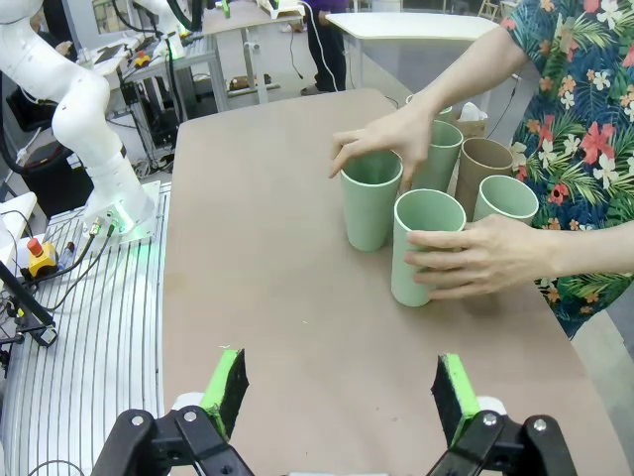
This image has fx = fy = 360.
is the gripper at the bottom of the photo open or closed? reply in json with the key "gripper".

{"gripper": "open"}

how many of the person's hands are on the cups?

two hands

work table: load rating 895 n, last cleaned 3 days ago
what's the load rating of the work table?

the work table's load rating is 895 n.

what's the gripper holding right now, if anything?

nothing

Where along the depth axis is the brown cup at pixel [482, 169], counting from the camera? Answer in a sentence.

The brown cup at pixel [482, 169] appears at a camera distance of 47.3 centimeters.

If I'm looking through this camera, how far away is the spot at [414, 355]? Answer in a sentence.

The depth of the spot at [414, 355] is 46.1 centimeters.

